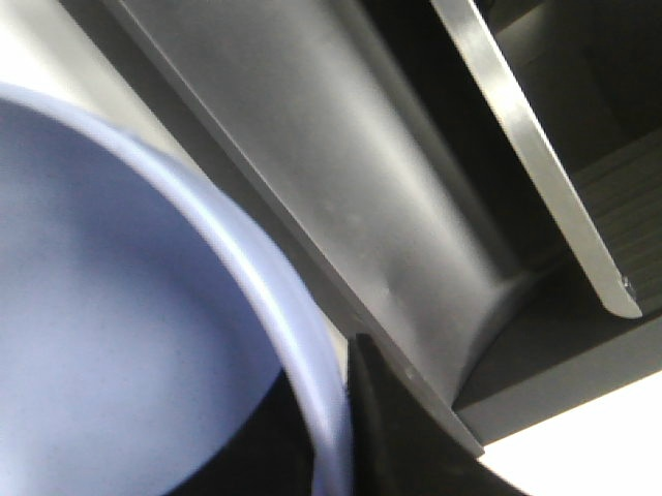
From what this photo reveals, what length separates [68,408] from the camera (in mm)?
156

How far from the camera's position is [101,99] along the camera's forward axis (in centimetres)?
30.2

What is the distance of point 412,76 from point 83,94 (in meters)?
0.191

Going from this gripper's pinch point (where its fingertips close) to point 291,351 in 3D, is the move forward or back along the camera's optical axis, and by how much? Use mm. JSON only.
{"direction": "back", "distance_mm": 28}

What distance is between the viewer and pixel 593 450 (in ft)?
1.407

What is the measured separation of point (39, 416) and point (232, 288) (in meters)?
0.071

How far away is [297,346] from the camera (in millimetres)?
91

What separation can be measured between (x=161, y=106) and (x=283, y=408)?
192 millimetres

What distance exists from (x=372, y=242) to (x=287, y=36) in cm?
12.1

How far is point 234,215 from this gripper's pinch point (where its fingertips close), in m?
0.045

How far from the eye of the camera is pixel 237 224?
0.114 metres

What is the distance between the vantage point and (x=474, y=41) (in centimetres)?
16.1

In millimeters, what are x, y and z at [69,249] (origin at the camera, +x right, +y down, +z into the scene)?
(-80, 4, 154)

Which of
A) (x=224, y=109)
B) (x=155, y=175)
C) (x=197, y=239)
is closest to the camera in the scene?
(x=155, y=175)

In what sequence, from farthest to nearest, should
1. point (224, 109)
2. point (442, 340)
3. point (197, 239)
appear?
point (442, 340), point (224, 109), point (197, 239)

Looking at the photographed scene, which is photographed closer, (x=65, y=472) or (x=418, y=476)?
(x=418, y=476)

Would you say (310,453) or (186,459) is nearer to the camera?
(310,453)

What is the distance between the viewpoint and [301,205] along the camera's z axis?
27.4cm

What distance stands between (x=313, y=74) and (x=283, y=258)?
149mm

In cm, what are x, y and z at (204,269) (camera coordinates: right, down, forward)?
(-3.9, 1.0, 15.1)

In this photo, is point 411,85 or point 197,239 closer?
point 197,239

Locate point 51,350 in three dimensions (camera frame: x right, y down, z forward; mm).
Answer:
(-86, 35, 155)

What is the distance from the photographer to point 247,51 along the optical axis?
25.2 centimetres

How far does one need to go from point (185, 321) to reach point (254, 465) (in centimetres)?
9.6

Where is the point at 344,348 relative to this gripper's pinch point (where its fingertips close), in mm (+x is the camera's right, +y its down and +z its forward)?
(5, 34, 180)

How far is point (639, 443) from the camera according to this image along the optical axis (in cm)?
42.7

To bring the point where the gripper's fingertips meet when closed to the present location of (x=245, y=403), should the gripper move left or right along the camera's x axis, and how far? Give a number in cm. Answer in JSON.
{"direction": "left", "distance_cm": 2.8}
